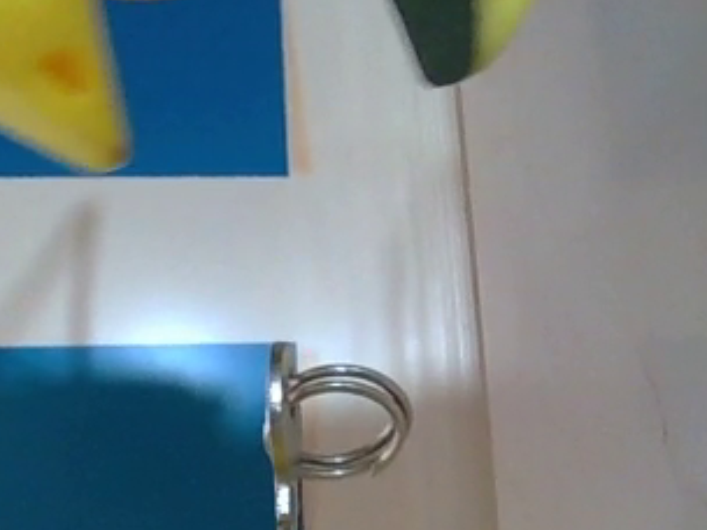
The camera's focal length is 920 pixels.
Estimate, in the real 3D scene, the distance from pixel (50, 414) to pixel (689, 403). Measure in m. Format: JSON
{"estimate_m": 0.402}
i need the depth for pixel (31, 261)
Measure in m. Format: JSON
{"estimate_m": 0.623}
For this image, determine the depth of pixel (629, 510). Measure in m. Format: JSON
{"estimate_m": 0.424}
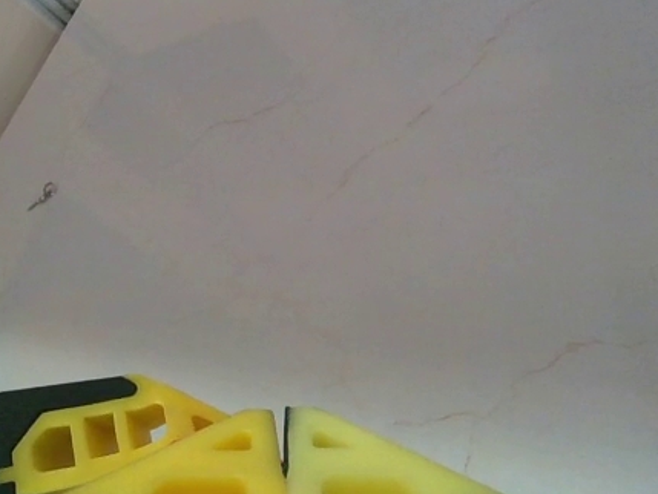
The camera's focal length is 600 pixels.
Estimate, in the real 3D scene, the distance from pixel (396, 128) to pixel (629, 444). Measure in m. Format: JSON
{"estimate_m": 0.210}
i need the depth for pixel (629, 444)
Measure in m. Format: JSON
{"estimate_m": 0.229}
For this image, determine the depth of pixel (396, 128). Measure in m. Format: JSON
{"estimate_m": 0.366}
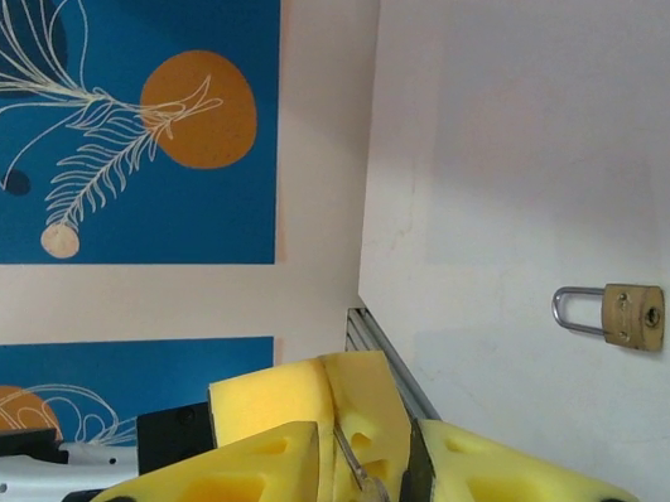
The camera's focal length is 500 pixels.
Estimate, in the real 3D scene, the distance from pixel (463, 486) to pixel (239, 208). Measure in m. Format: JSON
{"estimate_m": 0.718}
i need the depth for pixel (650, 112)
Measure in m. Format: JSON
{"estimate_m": 0.226}
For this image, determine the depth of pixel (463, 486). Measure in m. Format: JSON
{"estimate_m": 0.066}
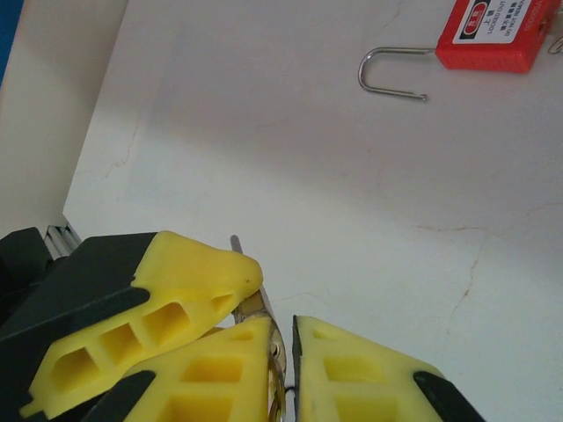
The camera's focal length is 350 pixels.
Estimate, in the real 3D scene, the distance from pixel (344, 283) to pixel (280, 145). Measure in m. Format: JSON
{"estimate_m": 0.128}
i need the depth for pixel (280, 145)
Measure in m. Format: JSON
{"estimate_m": 0.292}
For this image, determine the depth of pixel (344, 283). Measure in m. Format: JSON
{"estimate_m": 0.230}
